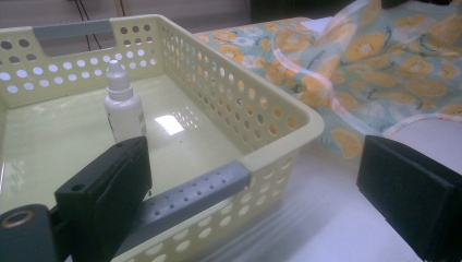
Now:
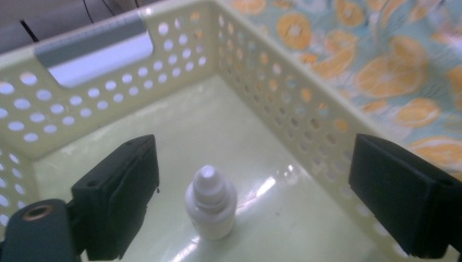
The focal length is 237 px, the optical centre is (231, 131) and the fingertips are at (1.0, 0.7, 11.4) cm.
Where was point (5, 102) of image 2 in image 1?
[2, 55]
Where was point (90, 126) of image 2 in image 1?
[60, 92]
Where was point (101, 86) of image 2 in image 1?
[74, 62]
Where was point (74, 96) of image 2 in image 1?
[52, 64]
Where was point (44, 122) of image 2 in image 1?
[25, 79]
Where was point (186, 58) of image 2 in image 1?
[141, 56]
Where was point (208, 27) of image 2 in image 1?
[157, 37]
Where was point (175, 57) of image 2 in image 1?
[132, 53]
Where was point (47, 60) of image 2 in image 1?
[40, 34]
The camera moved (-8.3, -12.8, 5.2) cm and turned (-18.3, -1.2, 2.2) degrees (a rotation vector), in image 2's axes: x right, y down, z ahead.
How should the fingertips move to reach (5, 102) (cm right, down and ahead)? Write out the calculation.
In image 1: (2, 55)
Lens distortion: small
With the camera's turn undone = (2, 55) rotated by (18.3, 1.2, -2.2) degrees = (-30, -28)
Shift in y = -28 - 102 = -130 px
Pixels from centre = -28 - 131 = -159 px
Depth = (focal length * move down - pixels from centre * move ahead) / shift = (237 * (-12.8) - (-159) * 5.2) / (-130) = (-3033.6 - (-826.8)) / (-130) = -2206.8 / (-130) = 17.0 cm
Right of the camera = (x - centre x) * depth / focal length = (5 - 231) * 17.0 / 237 = -16.2 cm
Down from the camera = (y - centre y) * depth / focal length = (102 - 131) * 17.0 / 237 = -2.1 cm
Offset = (right, down, depth) - fingertips = (-16.2, -2.1, 17.0) - (1.0, 0.7, 11.4) = (-17.2, -2.8, 5.6) cm
Between the fingers? no
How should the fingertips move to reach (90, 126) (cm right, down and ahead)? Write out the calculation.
In image 1: (60, 92)
Lens distortion: small
With the camera's turn undone = (60, 92) rotated by (18.3, 1.2, -2.2) degrees = (47, 16)
Shift in y = 16 - 126 = -110 px
Pixels from centre = 16 - 131 = -115 px
Depth = (focal length * move down - pixels from centre * move ahead) / shift = (237 * (-12.8) - (-115) * 5.2) / (-110) = (-3033.6 - (-598)) / (-110) = -2435.6 / (-110) = 22.1 cm
Right of the camera = (x - centre x) * depth / focal length = (90 - 231) * 22.1 / 237 = -13.1 cm
Down from the camera = (y - centre y) * depth / focal length = (126 - 131) * 22.1 / 237 = -0.5 cm
Offset = (right, down, depth) - fingertips = (-13.1, -0.5, 22.1) - (1.0, 0.7, 11.4) = (-14.1, -1.2, 10.7) cm
Between the fingers? no
